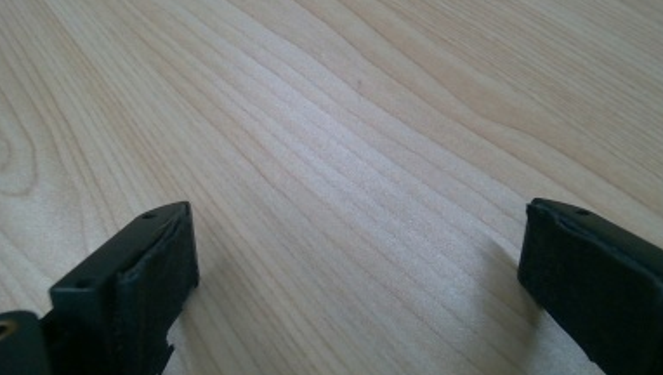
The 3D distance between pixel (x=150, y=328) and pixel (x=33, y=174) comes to 0.082 m.
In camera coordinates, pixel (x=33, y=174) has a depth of 0.112 m.
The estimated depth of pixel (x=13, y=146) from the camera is 0.117 m.
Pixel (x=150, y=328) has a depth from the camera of 0.063 m.
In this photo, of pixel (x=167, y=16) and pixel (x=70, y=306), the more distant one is pixel (x=167, y=16).
